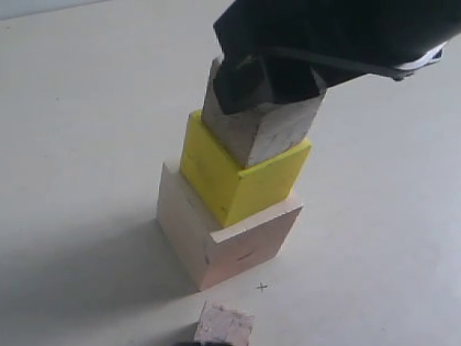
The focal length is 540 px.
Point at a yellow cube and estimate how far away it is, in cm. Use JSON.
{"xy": [234, 191], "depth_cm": 34.8}
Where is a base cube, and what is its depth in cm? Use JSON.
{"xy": [215, 253], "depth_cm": 39.0}
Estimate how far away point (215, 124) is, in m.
0.340
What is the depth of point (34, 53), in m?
0.555
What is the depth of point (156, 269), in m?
0.448
